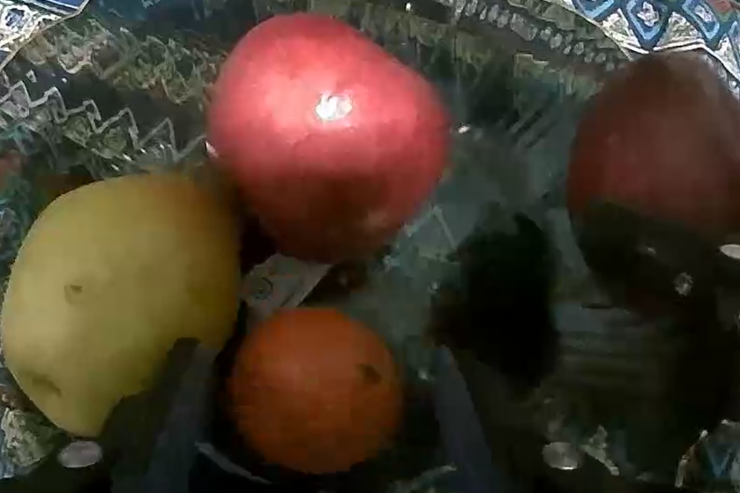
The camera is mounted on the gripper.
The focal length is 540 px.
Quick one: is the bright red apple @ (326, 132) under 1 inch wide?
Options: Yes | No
No
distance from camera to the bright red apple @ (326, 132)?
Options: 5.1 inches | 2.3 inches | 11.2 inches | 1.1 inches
5.1 inches
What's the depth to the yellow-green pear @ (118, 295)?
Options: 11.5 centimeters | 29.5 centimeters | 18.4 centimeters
11.5 centimeters
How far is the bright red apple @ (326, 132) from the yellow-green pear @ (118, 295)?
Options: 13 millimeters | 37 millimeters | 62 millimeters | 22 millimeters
62 millimeters
